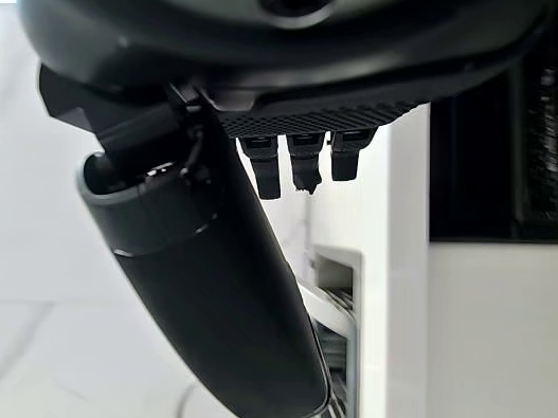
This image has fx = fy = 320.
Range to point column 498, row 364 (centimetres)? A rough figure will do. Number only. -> 33
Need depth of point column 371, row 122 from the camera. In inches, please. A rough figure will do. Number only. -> 3
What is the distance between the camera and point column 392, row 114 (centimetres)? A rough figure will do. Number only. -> 8
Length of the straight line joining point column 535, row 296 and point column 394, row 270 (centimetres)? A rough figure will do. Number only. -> 17
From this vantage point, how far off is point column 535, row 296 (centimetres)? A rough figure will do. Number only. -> 34
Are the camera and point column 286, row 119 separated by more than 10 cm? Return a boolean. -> False
